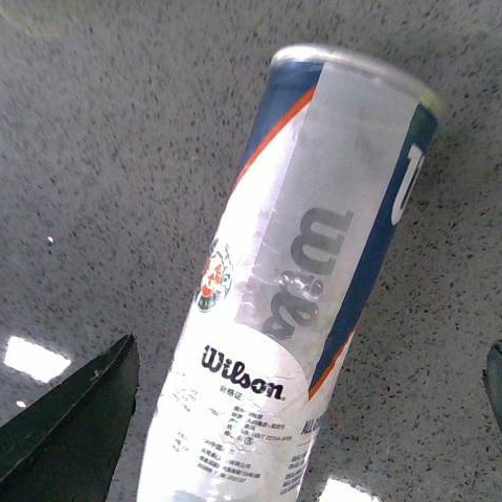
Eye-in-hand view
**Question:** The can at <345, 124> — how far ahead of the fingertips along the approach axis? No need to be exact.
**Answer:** 0.07m

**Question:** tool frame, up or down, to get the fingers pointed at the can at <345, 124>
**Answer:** up

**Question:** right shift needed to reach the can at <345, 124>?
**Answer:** yes

